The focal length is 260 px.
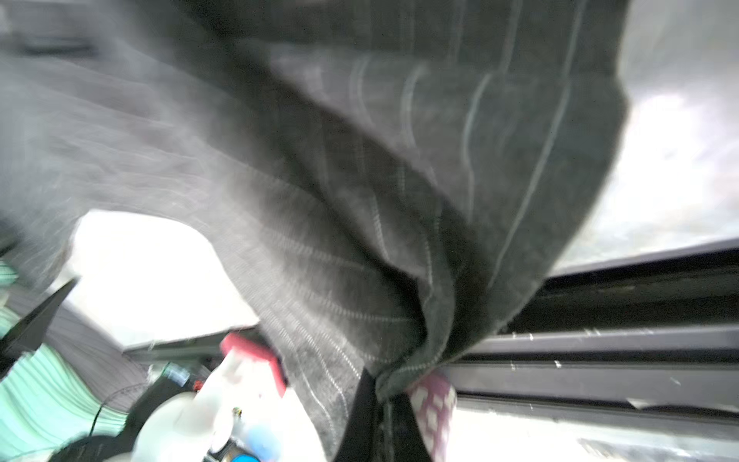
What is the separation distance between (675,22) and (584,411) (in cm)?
12.0

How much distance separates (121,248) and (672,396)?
367 millimetres

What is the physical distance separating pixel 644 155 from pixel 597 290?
4.4 cm

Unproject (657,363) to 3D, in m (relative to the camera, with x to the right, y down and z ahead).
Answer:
(0.088, 0.040, 0.081)

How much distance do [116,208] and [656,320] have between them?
299mm

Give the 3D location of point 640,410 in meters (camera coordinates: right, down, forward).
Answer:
(0.095, 0.062, 0.093)

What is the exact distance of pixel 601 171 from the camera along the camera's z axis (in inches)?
2.58

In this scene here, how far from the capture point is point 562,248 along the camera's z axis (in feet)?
0.25

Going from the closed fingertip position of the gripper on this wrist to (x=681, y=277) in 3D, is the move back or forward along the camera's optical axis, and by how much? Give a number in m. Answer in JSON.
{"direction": "back", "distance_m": 0.021}

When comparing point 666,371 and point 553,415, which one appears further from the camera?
point 553,415

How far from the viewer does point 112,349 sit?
0.49m

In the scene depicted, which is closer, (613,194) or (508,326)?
(613,194)

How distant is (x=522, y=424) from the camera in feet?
0.39

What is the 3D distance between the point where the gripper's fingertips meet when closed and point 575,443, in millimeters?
97

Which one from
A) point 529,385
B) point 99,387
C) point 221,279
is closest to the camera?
point 529,385

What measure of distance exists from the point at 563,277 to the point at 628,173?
3.6 centimetres

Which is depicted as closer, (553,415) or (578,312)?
(578,312)

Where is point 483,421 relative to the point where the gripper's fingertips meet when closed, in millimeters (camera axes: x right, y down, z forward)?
(55, 42, 37)

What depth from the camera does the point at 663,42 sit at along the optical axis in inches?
2.02

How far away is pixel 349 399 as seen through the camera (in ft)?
0.39

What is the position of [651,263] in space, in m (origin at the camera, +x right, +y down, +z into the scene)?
(0.079, 0.010, 0.074)

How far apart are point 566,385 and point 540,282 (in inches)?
1.89

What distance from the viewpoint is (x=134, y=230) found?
0.671 ft

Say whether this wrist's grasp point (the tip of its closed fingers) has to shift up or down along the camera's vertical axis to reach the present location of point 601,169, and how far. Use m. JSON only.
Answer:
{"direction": "up", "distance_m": 0.064}

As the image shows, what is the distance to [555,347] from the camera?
0.09 m

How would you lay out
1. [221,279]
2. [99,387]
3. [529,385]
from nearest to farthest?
[529,385]
[221,279]
[99,387]

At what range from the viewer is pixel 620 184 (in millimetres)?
67
